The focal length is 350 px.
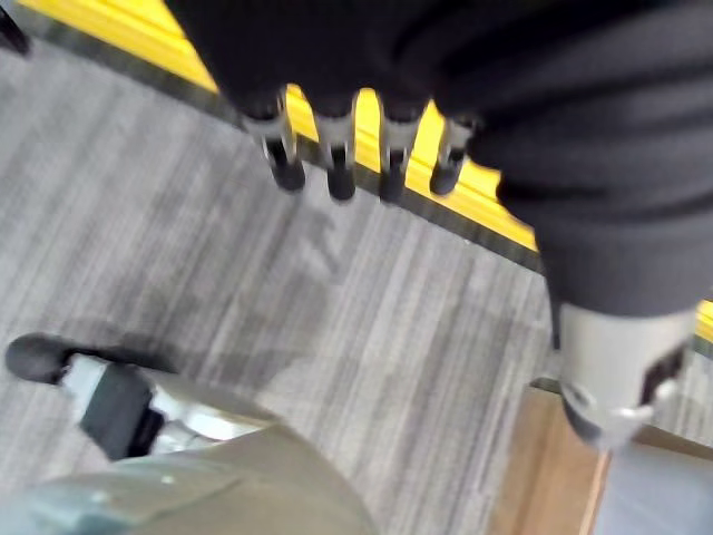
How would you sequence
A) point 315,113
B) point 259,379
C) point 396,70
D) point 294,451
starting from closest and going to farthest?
point 396,70 → point 315,113 → point 294,451 → point 259,379

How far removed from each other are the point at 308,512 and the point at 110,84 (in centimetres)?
65.5

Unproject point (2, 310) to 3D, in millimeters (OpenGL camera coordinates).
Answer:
(-499, -32, -475)

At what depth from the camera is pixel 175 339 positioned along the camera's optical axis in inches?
21.42

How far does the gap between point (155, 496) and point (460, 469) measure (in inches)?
25.92

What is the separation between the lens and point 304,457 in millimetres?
221

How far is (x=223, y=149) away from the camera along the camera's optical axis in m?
0.578

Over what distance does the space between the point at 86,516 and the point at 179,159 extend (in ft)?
1.787

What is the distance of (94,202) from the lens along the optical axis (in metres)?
0.518

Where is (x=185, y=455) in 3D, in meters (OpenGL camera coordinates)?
(-0.095, -0.090, -0.186)

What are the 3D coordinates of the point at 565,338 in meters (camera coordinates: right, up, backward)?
(0.047, -0.012, -0.081)

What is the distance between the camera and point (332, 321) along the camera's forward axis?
621 mm

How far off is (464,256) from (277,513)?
634 millimetres

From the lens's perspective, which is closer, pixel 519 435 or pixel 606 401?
pixel 606 401

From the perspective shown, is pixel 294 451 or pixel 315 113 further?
pixel 294 451

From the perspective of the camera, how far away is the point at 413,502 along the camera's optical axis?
0.646 metres

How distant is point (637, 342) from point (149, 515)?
0.176 metres

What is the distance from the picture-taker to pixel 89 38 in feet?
1.708

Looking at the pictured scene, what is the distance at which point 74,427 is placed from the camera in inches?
19.59

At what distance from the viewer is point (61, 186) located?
505mm

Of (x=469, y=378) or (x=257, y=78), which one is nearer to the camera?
(x=257, y=78)

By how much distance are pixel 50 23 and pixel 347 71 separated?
0.722m

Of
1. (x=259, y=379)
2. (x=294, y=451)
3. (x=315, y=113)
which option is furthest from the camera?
(x=259, y=379)
